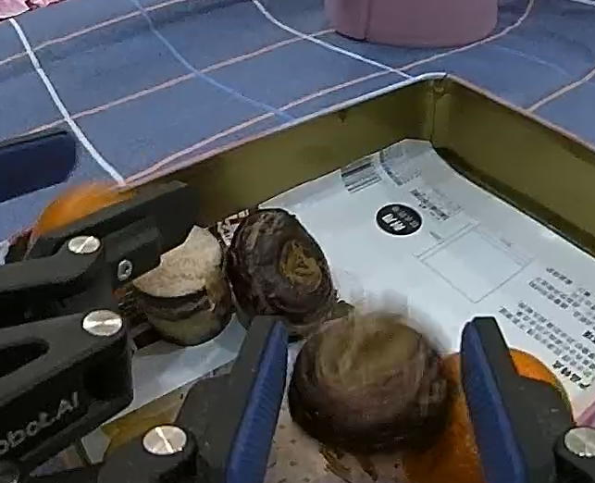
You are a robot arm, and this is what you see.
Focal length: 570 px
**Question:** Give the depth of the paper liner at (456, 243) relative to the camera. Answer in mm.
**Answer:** 224 millimeters

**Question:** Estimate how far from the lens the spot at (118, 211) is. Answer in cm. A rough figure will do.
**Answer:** 13 centimeters

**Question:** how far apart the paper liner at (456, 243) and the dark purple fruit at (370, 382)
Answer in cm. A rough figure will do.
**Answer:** 13 centimeters

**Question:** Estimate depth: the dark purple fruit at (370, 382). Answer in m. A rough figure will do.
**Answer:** 0.11 meters

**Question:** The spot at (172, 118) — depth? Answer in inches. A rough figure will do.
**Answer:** 12 inches

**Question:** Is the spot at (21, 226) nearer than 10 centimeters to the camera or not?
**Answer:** No

